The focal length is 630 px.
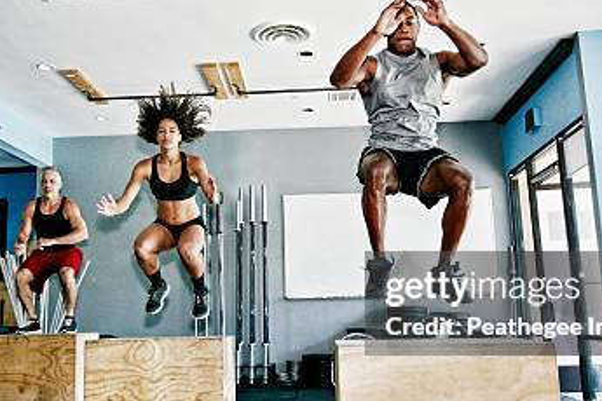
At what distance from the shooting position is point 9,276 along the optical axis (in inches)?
207

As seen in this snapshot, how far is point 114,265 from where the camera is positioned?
8590 millimetres

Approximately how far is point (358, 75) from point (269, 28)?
10.8 ft

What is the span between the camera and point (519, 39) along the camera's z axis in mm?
6147

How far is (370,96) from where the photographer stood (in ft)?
9.06

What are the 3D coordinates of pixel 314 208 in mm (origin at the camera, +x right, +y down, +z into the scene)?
(180, 103, 8589)

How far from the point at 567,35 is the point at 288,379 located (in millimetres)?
4929

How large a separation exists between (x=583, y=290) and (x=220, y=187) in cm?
466

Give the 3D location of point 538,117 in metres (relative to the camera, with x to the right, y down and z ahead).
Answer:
(2.68, -0.94, 7.26)

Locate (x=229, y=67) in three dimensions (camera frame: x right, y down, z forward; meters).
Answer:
(-0.76, -1.42, 6.60)

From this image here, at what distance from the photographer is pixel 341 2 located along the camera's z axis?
5.35 m

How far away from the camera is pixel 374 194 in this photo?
2591 mm

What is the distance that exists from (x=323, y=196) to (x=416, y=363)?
6.30 meters

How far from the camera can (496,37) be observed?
6080 mm

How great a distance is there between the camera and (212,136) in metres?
8.84

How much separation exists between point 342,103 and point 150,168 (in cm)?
437

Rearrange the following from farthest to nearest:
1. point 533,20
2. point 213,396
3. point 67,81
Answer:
point 67,81
point 533,20
point 213,396

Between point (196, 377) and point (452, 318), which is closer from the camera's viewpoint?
point (452, 318)

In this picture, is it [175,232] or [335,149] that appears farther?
[335,149]

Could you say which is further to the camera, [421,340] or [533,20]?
[533,20]

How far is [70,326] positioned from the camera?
5451mm

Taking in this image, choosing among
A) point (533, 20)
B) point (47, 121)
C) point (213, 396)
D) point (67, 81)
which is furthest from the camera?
point (47, 121)

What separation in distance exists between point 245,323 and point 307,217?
5.41 ft
